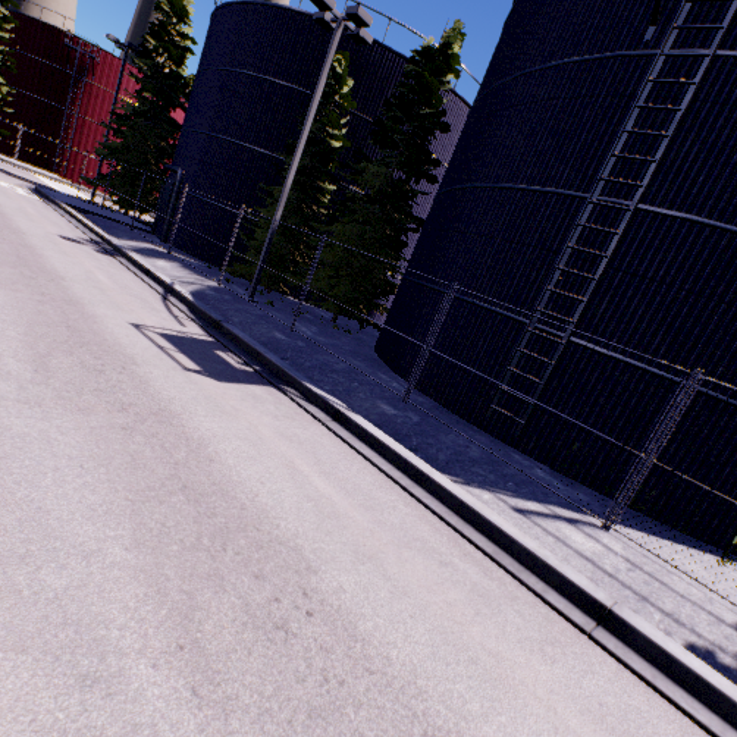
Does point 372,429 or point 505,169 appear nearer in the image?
point 372,429

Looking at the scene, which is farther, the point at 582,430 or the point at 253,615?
the point at 582,430

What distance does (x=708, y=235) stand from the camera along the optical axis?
993cm

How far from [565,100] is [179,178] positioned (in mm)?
20119

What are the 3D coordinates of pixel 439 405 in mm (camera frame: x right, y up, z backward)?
(1971, -1083, -13125)

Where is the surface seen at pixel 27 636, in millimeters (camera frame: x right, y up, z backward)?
(-2065, -1624, -2700)

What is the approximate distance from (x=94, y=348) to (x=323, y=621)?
6.06 meters

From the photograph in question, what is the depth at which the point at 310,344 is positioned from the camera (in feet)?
47.3

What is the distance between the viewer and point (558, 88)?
40.4 feet

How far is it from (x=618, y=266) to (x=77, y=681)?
11607 millimetres

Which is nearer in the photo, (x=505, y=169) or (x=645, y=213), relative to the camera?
(x=645, y=213)

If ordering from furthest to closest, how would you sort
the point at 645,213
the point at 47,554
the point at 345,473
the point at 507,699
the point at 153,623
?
the point at 645,213
the point at 345,473
the point at 507,699
the point at 47,554
the point at 153,623

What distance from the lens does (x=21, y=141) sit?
44.9 metres

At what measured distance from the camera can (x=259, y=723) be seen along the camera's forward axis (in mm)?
2748

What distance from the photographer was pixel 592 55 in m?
11.8

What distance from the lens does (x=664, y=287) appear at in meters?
10.2

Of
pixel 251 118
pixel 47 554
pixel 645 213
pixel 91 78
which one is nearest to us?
pixel 47 554

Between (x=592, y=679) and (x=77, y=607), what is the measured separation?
4.56 m

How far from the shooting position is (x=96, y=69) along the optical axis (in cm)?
4462

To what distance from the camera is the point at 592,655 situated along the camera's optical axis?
479 centimetres

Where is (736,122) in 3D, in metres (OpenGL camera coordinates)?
(7.25, 4.82, -9.77)

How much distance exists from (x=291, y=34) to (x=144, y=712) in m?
26.5

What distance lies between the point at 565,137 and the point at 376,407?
8.04 m
